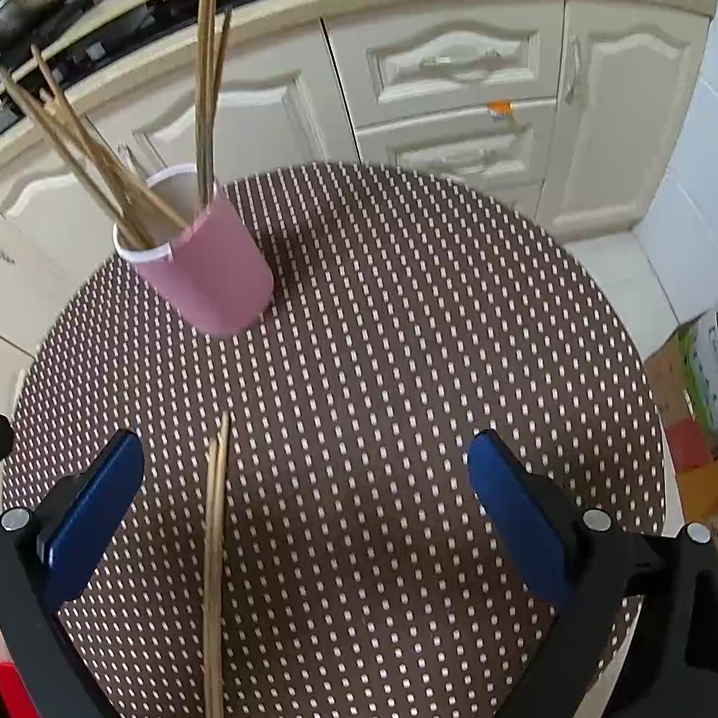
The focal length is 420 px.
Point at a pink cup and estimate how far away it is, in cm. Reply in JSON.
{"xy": [210, 270], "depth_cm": 25.8}
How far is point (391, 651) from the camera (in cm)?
18.5
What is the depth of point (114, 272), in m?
0.399
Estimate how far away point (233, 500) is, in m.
0.257
